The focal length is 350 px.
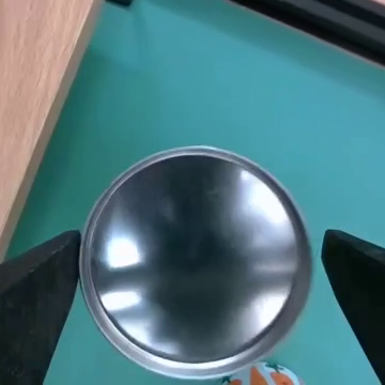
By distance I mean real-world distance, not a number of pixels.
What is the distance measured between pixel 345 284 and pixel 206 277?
0.125 feet

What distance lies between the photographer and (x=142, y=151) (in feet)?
0.651

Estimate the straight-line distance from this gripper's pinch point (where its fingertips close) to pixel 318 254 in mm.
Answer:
113

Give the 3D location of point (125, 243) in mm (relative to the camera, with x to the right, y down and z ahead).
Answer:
(-20, 15, 103)

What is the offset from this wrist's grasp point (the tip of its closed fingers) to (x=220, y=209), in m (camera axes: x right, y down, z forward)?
(0.002, -0.013, -0.004)

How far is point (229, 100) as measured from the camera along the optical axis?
0.200 metres

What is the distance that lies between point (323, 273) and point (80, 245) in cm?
14.8

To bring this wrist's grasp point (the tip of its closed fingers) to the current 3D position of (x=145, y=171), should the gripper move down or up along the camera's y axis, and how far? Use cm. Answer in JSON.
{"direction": "up", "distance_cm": 2.4}

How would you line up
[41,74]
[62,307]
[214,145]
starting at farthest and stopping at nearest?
[214,145] → [41,74] → [62,307]

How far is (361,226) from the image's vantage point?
20.1 centimetres

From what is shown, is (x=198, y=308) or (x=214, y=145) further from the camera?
(x=214, y=145)

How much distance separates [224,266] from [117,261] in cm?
3.2

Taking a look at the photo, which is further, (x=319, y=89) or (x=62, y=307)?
(x=319, y=89)

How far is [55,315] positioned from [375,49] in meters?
0.206

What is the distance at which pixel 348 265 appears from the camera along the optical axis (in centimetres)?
9.6

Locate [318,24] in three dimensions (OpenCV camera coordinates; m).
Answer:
(0.070, -0.093, 0.196)

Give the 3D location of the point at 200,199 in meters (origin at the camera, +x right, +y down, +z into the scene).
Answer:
(0.002, 0.002, 0.105)

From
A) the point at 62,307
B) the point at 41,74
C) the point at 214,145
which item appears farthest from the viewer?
the point at 214,145

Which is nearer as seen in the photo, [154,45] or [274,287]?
[274,287]

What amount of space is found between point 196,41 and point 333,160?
103 mm

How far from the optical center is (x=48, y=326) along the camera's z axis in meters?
0.083

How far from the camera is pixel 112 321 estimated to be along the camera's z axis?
101 millimetres

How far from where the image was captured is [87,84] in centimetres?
20.0

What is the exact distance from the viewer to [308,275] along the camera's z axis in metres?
0.107

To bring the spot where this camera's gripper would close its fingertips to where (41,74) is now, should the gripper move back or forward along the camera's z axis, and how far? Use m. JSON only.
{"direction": "forward", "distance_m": 0.044}

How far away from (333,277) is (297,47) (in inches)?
5.75

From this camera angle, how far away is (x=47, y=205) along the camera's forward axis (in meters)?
0.198
